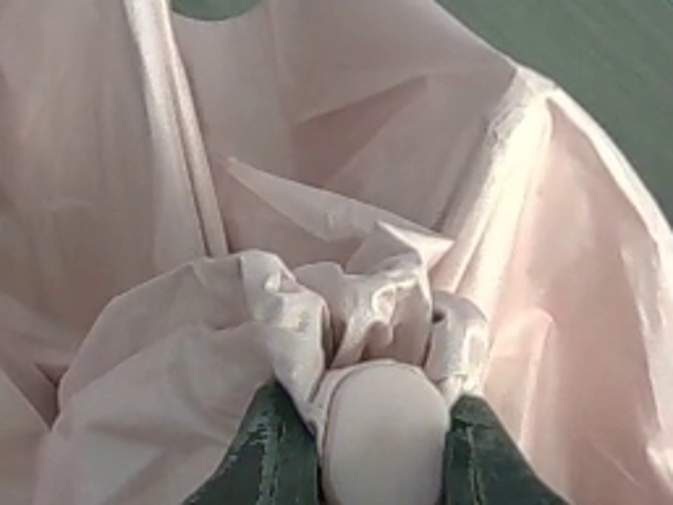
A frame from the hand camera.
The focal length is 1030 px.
1. Guess how far point [171, 453] is from the lens.
[A] 13 inches [B] 6 inches [C] 3 inches
[B]
2. Is point [530, 160] or is point [61, 145] the farther one from the camera?
[A] point [530, 160] [B] point [61, 145]
[B]
3. Distance, point [171, 453] to point [493, 433]?
2 inches
4. How much farther from the viewer is point [242, 359] than point [493, 433]?
1 inch
5. what is distance of the small rounded pale-pink knob near [383, 448] to the camera
[A] 5 inches [B] 10 inches
[A]
6. Camera distance of point [66, 64]?
[A] 5 inches [B] 9 inches
[B]
